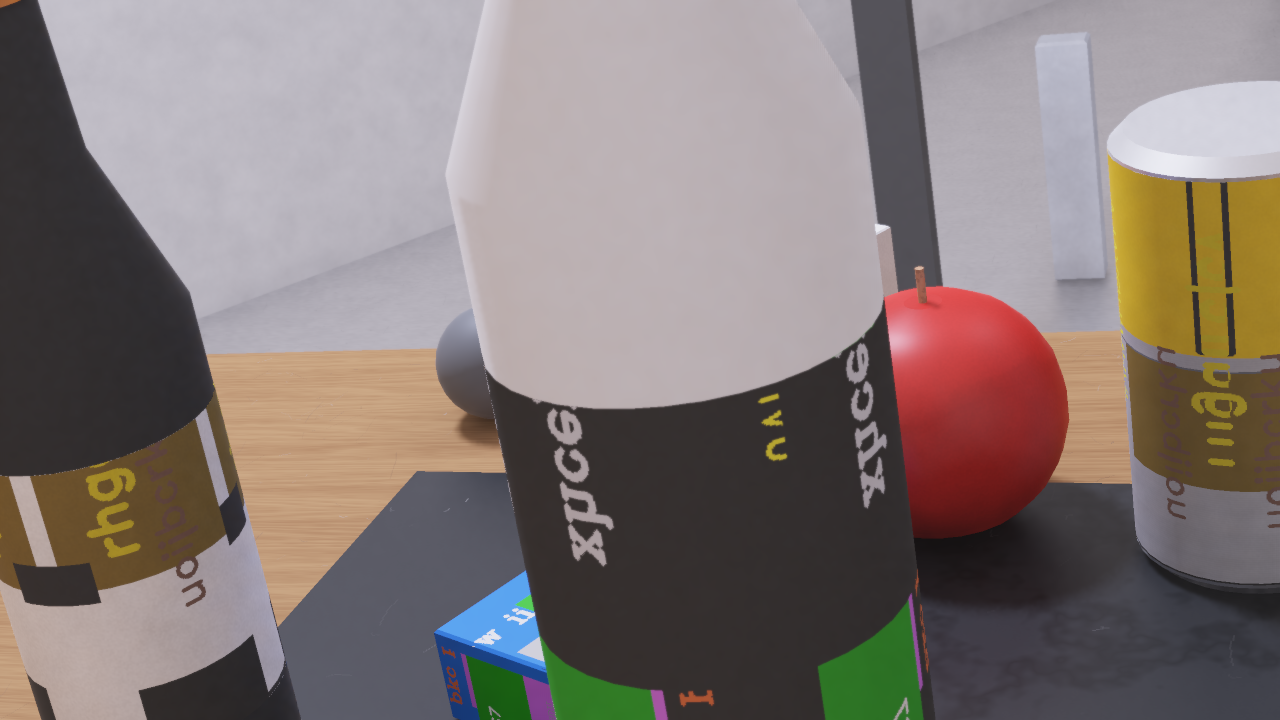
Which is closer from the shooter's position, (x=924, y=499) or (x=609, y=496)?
(x=609, y=496)

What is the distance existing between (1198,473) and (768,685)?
203mm

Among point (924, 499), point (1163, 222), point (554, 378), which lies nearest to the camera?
point (554, 378)

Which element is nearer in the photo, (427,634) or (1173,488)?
(1173,488)

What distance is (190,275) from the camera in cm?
335.9

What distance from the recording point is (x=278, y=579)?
65.7 centimetres

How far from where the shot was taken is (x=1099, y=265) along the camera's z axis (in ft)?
9.666

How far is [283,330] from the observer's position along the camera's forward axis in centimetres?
327.8

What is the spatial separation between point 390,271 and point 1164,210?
2.972m

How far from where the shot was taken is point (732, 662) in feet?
1.266

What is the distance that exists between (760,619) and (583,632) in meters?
0.035

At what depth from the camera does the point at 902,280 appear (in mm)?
2421

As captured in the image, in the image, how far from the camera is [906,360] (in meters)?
0.580

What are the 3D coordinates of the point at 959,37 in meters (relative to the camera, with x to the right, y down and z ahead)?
(0.623, -0.629, 4.157)

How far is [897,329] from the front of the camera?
0.588 m

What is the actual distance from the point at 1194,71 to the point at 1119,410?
126.47 inches

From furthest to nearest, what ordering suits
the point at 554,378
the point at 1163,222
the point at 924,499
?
the point at 924,499 > the point at 1163,222 > the point at 554,378

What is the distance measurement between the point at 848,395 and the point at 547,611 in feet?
0.240

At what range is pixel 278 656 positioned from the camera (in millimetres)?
520

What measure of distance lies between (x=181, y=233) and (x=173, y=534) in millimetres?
2925

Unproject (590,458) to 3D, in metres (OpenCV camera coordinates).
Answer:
(-0.009, 0.017, 0.375)

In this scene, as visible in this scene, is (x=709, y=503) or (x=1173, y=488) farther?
(x=1173, y=488)

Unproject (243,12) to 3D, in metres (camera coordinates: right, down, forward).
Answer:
(-0.615, -0.539, 3.302)
